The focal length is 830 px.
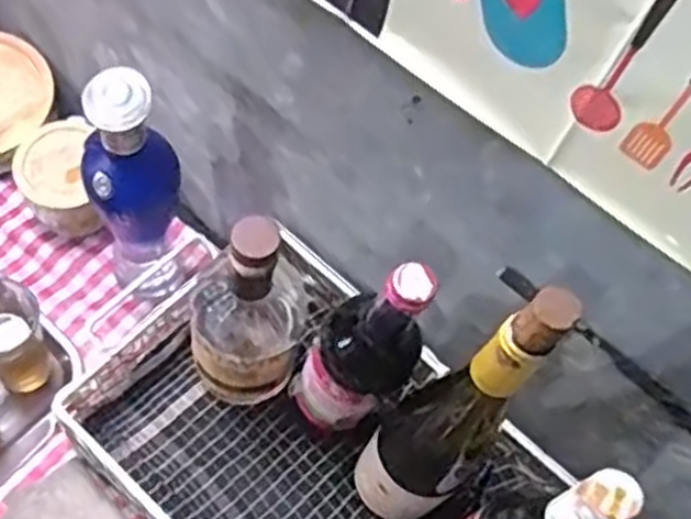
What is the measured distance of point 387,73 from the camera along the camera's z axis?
0.54 meters

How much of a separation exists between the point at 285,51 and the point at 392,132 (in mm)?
98

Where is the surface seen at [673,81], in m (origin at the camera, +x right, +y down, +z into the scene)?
(0.143, -0.076, 0.413)

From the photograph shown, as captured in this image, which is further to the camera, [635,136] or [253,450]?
[253,450]

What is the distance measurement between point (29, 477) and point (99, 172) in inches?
10.58

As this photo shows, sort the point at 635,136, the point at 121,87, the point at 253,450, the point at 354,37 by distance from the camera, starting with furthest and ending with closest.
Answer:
the point at 253,450
the point at 121,87
the point at 354,37
the point at 635,136

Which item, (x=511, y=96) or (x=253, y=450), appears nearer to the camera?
(x=511, y=96)

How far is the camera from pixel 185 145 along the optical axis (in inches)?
31.04

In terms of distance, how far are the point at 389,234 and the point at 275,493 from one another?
0.24m

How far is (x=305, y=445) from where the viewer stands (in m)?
0.72

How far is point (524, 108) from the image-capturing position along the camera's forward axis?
48.0 centimetres

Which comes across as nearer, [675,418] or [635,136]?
[635,136]

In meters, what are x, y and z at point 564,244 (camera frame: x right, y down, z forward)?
(0.128, -0.006, 0.533)

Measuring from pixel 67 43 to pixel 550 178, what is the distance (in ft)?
1.77

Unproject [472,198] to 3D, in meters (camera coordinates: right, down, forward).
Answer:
(0.078, -0.037, 0.562)

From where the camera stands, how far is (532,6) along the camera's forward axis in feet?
1.43

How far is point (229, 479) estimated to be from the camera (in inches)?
27.34

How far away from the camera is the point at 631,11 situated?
0.40 m

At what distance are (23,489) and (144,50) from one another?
1.308ft

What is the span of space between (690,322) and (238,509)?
37.8 cm

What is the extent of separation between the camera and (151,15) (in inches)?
27.30

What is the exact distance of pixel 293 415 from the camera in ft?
2.38

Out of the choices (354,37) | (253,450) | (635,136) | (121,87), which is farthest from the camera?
(253,450)
